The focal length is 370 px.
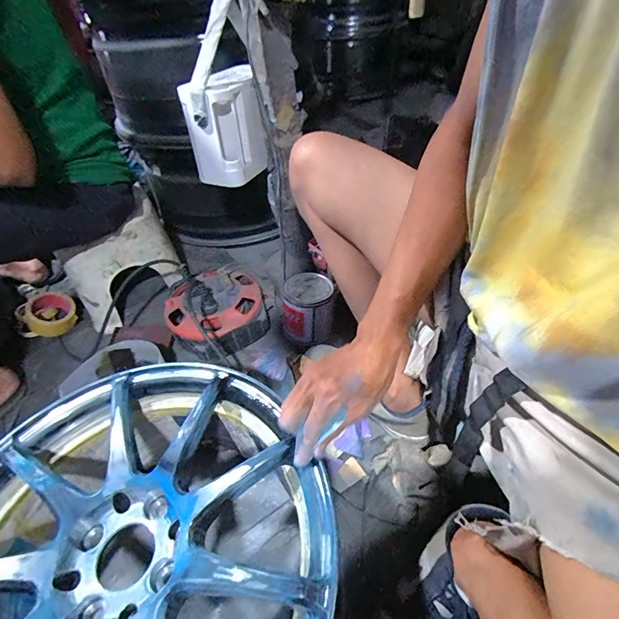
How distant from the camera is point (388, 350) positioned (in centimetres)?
38.8

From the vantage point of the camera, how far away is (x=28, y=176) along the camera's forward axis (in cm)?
51.8

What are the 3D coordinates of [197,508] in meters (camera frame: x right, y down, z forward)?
(-0.115, 0.204, 0.377)

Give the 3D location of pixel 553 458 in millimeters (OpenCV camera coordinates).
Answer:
(191, 117, 287)

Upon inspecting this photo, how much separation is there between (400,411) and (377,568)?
0.208m

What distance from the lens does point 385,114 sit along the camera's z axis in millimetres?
1546

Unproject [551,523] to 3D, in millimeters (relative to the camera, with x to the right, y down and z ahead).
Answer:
(183, 162, 277)

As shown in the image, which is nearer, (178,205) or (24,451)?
(24,451)

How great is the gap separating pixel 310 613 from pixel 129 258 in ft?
2.287

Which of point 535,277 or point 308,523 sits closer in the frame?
point 535,277

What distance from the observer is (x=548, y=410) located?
0.945ft

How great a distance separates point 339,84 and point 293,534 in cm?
154.5

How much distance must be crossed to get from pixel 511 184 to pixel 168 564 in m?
0.470

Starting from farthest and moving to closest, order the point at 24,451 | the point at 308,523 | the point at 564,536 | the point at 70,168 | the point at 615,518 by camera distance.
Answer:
the point at 70,168
the point at 24,451
the point at 308,523
the point at 564,536
the point at 615,518

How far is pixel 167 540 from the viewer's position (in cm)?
39.0

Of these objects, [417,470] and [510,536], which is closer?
[510,536]

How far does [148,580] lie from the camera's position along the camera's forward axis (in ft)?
1.185

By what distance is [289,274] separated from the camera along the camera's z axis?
2.680 feet

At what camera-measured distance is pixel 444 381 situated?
17.02 inches

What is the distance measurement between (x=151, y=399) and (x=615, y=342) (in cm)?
51.1

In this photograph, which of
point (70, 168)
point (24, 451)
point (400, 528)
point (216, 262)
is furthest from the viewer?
point (216, 262)

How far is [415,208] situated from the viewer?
388 mm
